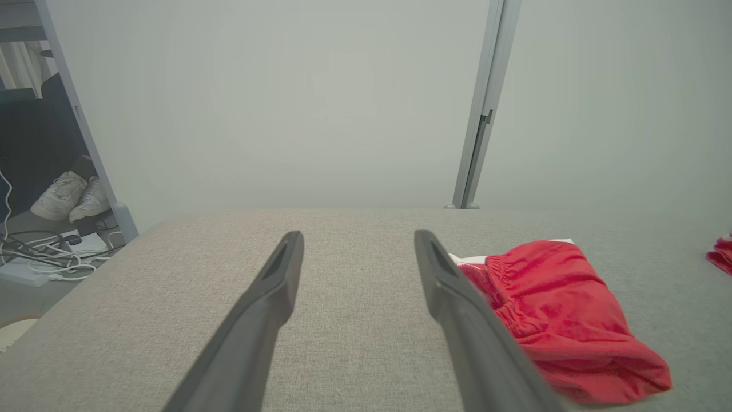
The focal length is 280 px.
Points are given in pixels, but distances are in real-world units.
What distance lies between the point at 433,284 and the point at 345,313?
0.21m

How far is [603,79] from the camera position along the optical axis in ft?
2.24

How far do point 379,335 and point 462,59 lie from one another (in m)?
0.66

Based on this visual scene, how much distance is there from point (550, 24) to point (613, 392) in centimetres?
75.8

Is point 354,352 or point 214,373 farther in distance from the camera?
point 354,352

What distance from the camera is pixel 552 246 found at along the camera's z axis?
0.31 metres

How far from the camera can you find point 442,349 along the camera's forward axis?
24.8cm

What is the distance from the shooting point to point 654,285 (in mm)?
331

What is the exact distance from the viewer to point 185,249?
1.253ft

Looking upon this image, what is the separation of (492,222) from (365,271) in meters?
0.25

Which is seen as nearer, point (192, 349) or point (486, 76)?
point (192, 349)

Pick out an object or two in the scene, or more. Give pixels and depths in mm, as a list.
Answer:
- shorts [561, 309]: 232 mm

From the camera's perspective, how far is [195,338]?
0.25 m

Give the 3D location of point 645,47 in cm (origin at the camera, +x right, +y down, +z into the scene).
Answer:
(68.7, -42.1, 64.5)

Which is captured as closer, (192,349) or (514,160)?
(192,349)

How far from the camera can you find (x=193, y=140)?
70.5 cm

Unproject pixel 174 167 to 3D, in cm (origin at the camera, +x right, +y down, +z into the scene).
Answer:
(-51.6, -13.6, 73.6)

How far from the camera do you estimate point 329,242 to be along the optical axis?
0.39 metres
